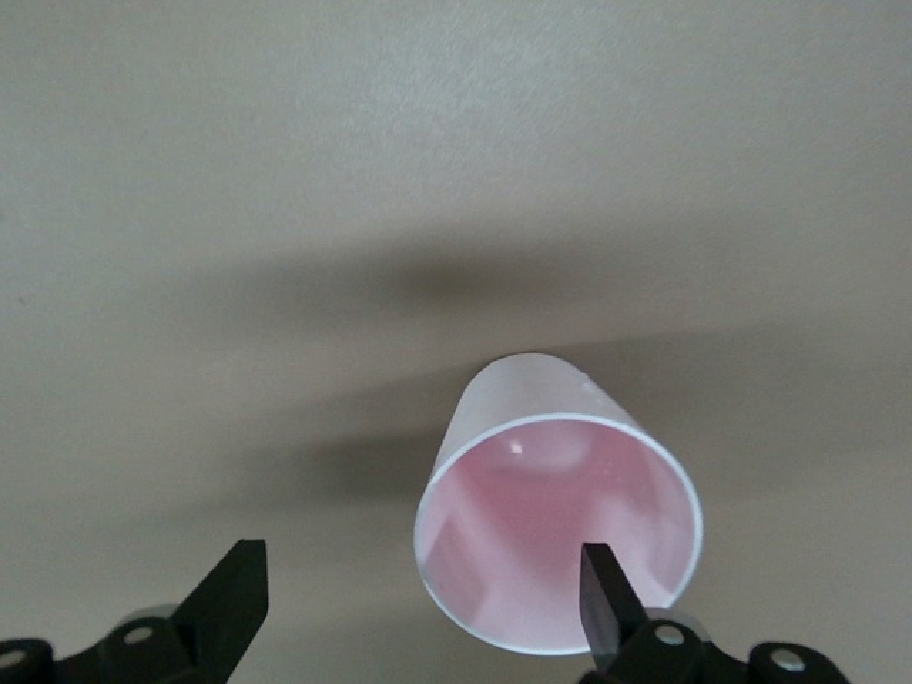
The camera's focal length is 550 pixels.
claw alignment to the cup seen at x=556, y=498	right 4.7 cm / up 0.1 cm
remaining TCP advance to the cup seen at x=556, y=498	4.7 cm
